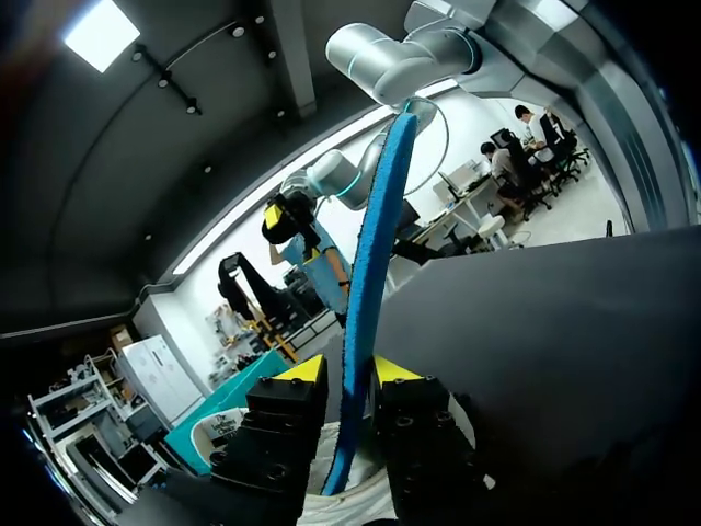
Input: does the surface at (180, 408) sit closer to the lens than the white wall @ (493, 121) does
(yes/no)
Output: yes
Input: How far is the surface at (279, 338) from where the picture was taken?
Output: 2.47 m
Input: how far is it the surface at (492, 104) to the white wall @ (493, 121)
Output: 0.54 m
Input: How far is the surface at (455, 343) from where the picture was taken?
Output: 0.32 m
Input: Depth to the surface at (274, 101), please.
Output: 2.44 m
Input: distance from camera to the surface at (411, 361)?
Output: 0.37 m
Input: What's the distance from my viewpoint to the surface at (329, 158)?
Output: 0.55 m
